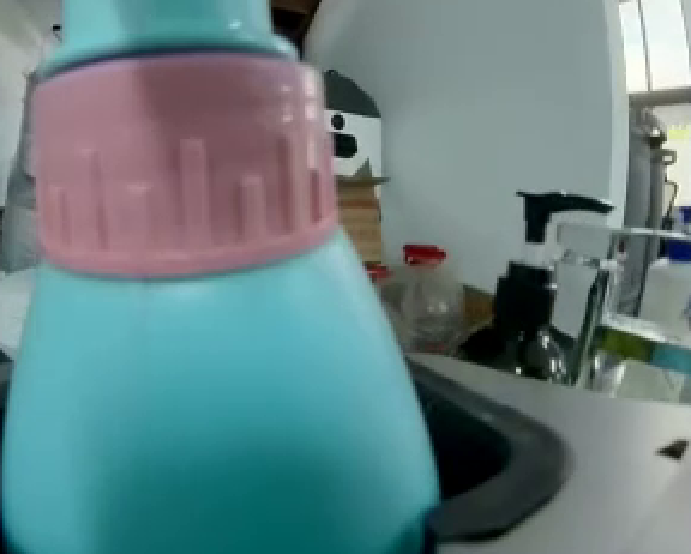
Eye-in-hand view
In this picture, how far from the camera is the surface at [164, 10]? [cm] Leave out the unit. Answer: 3.3
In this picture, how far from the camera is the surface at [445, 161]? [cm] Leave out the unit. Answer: 118.1
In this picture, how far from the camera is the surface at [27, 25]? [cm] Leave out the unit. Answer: 214.4
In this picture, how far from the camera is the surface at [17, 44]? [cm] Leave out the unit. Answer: 209.3
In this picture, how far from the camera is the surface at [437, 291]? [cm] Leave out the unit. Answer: 102.6
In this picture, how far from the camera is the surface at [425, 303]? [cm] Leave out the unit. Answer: 100.4
